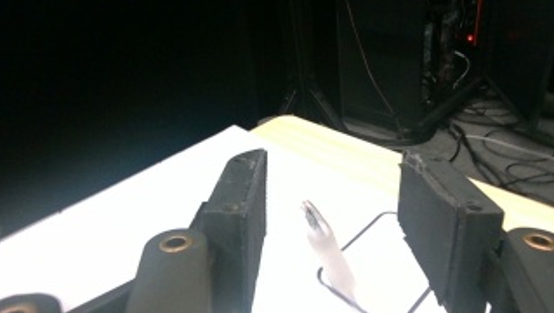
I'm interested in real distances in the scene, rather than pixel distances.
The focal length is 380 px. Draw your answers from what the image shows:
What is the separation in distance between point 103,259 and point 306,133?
12.06 inches

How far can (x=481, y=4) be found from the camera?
5.463ft

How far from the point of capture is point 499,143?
1488 millimetres

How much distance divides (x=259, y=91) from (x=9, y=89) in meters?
0.848

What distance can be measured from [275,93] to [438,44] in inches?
28.88

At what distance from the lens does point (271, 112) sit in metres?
1.638

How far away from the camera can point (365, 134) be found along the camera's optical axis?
1.682 metres

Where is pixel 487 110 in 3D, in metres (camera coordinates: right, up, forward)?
(0.997, 0.218, 1.725)

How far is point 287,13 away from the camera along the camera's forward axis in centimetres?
129.1

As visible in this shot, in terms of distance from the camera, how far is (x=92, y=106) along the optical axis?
108.6cm

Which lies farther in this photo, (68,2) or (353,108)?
(353,108)

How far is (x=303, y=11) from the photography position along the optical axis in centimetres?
131.2

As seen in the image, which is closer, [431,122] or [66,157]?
[66,157]

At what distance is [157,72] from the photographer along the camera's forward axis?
1201 millimetres

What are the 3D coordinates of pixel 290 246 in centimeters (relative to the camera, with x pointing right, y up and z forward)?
(1.3, -7.9, 33.5)

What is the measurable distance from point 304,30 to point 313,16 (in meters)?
0.164

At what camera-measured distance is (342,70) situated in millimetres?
1567

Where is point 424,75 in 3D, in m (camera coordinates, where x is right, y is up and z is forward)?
(0.604, 0.330, 1.504)

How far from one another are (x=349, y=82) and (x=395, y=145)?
1.075ft

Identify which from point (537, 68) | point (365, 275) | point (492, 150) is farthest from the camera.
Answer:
point (492, 150)

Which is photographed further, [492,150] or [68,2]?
[492,150]

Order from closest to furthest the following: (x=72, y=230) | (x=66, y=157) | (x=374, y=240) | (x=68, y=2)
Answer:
1. (x=374, y=240)
2. (x=72, y=230)
3. (x=68, y=2)
4. (x=66, y=157)

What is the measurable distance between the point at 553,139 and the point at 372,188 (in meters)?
1.446
